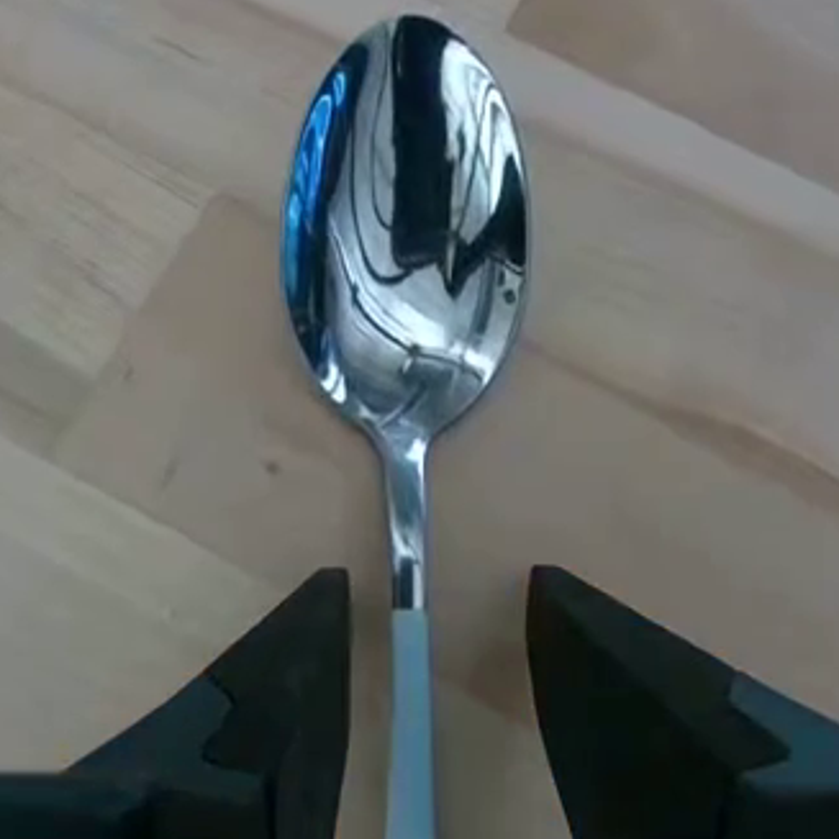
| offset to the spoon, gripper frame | Left by 0cm, up by 5cm, forward by 2cm. |
